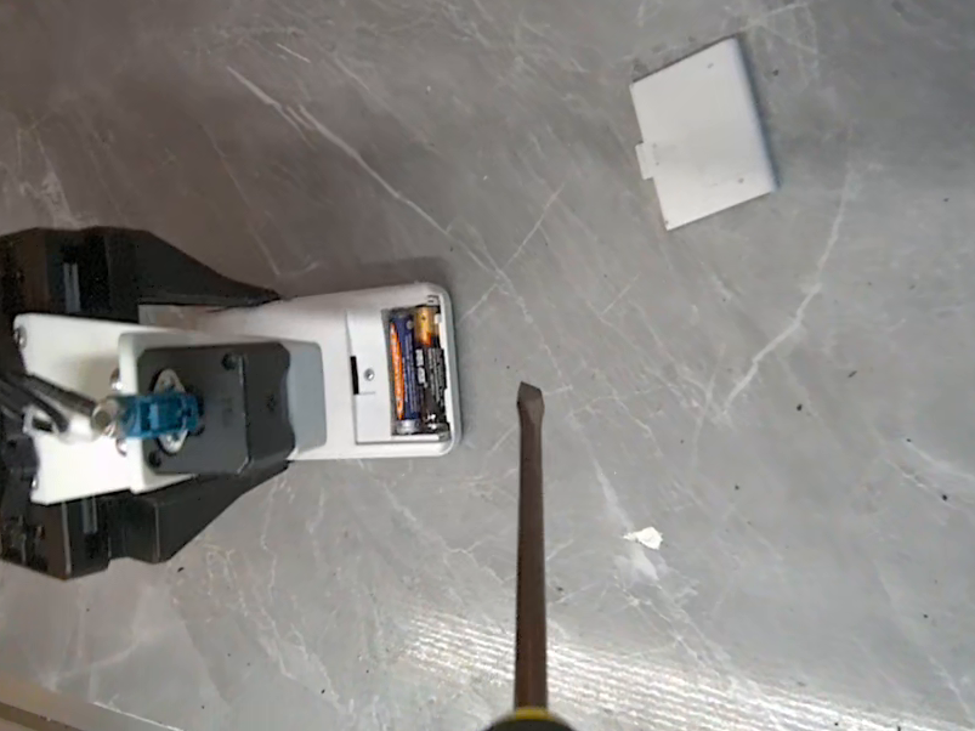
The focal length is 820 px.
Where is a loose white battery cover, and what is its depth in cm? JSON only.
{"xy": [702, 132], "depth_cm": 27.8}
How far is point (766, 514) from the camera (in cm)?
28.2
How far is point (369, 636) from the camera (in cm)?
33.9
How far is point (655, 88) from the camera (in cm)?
28.3
